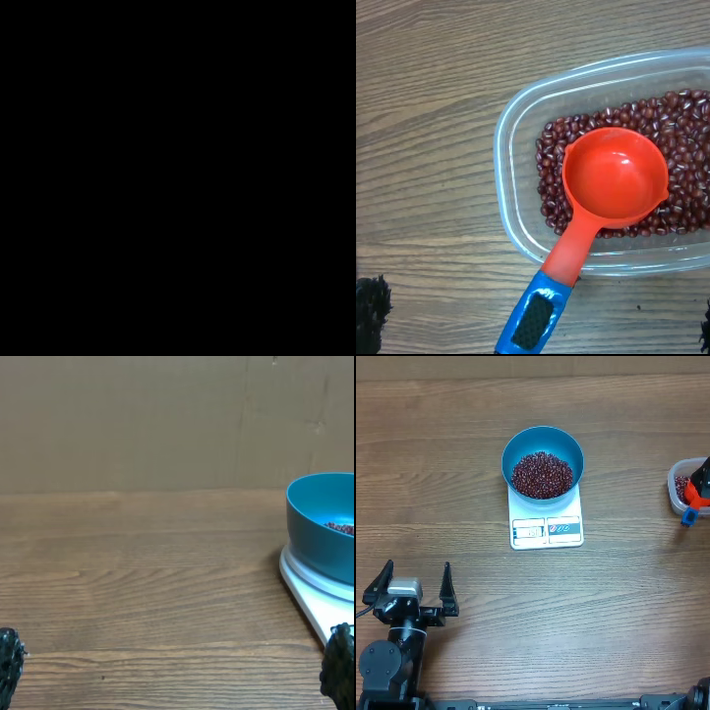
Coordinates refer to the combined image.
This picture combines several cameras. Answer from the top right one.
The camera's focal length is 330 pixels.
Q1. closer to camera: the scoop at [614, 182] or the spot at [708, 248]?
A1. The spot at [708, 248]

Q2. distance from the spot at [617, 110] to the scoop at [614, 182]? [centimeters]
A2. 5.0 centimeters

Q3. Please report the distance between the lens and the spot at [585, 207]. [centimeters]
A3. 20.0 centimeters

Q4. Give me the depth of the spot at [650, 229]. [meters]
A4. 0.212 meters

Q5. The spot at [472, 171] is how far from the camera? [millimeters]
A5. 289 millimeters

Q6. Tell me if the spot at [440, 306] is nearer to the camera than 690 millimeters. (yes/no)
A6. Yes

